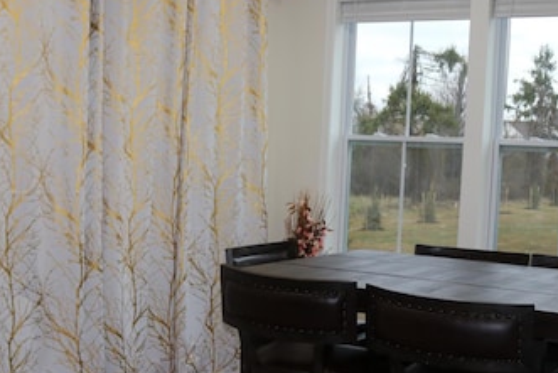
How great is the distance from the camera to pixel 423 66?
549 cm

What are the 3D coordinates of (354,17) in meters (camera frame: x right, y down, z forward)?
(0.47, -1.03, 5.62)

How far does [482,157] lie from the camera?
16.9 feet

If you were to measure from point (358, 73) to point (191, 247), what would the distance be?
1.61m

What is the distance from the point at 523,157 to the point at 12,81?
2.80 metres

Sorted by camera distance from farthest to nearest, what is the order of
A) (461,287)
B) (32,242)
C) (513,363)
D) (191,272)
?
(191,272) → (32,242) → (461,287) → (513,363)

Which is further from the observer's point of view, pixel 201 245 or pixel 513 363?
pixel 201 245

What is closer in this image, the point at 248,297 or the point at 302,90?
the point at 248,297

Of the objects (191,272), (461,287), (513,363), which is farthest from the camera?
(191,272)

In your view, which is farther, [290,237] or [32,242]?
[290,237]

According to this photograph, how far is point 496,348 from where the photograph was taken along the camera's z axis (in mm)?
2788

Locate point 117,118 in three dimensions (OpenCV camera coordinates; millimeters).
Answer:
(-796, -331, 4470)

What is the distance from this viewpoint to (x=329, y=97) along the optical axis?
571 cm

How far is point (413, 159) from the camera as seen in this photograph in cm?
550

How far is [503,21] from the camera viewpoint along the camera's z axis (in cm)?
518

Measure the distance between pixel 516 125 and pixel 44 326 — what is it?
280cm

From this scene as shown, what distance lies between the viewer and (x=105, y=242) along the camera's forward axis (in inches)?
176

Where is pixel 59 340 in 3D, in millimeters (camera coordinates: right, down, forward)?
(-1030, 721, 4243)

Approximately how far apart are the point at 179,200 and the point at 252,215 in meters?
0.69

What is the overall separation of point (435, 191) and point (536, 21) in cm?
112

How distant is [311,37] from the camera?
573 centimetres

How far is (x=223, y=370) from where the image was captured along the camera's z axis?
208 inches

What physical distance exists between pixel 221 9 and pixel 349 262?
1815 mm
